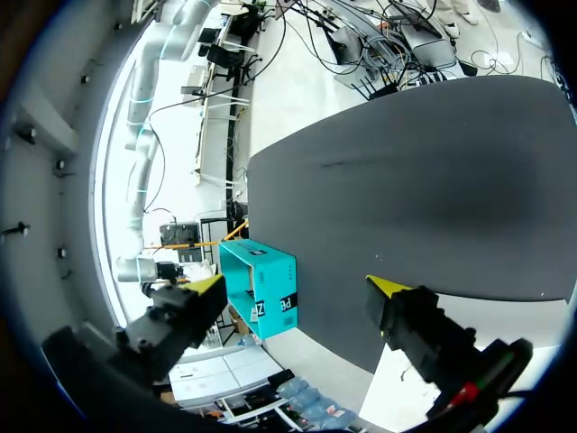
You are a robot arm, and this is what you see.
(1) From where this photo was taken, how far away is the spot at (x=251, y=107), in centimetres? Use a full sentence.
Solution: The spot at (x=251, y=107) is at a depth of 268.1 cm.
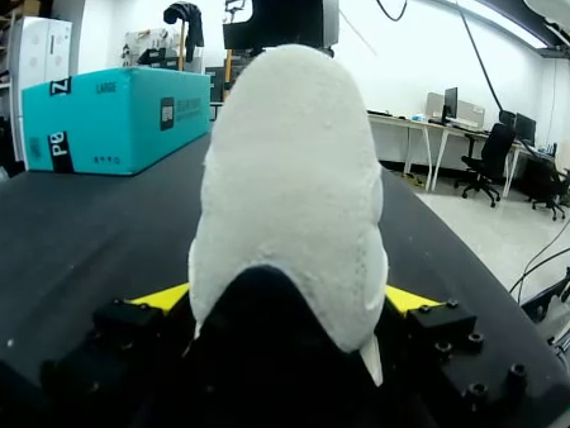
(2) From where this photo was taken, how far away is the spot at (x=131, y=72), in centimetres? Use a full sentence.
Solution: The spot at (x=131, y=72) is at a depth of 27.7 cm.
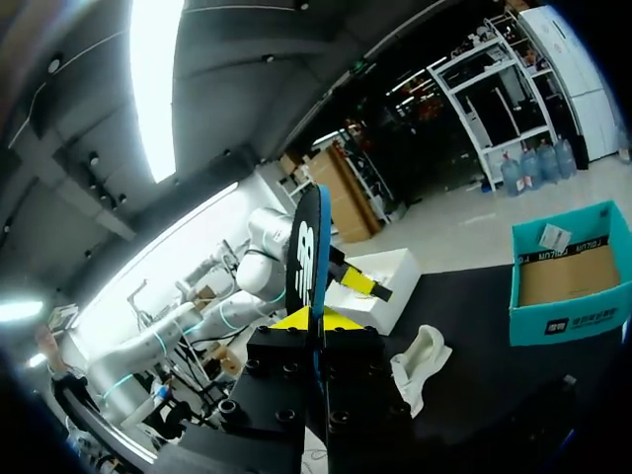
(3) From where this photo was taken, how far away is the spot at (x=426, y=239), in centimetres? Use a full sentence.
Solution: The spot at (x=426, y=239) is at a depth of 238.8 cm.
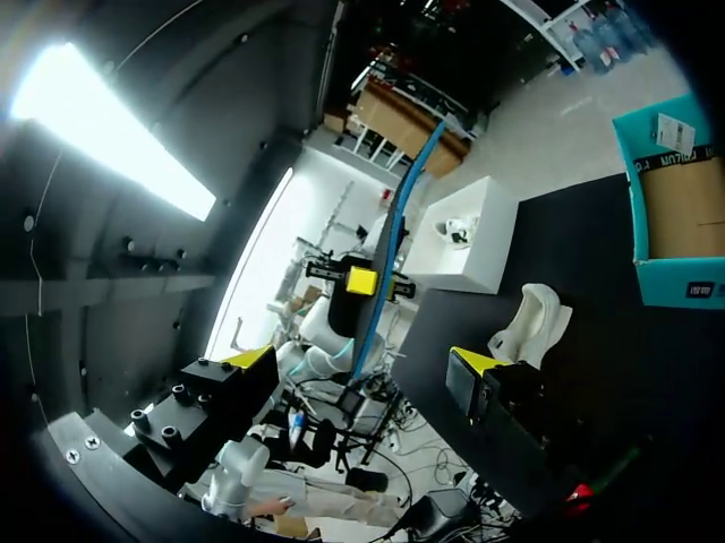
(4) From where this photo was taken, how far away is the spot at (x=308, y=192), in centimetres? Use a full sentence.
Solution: The spot at (x=308, y=192) is at a depth of 475.8 cm.
